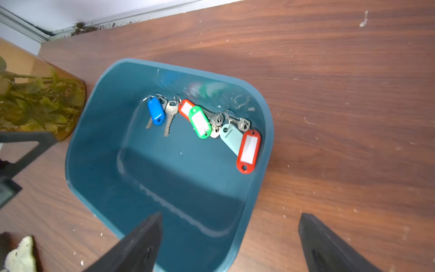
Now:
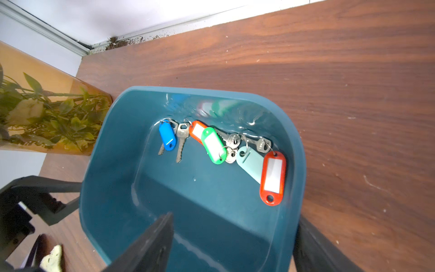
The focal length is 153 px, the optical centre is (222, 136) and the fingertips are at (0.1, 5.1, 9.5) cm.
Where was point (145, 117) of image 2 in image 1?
[134, 92]
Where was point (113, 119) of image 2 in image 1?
[102, 91]
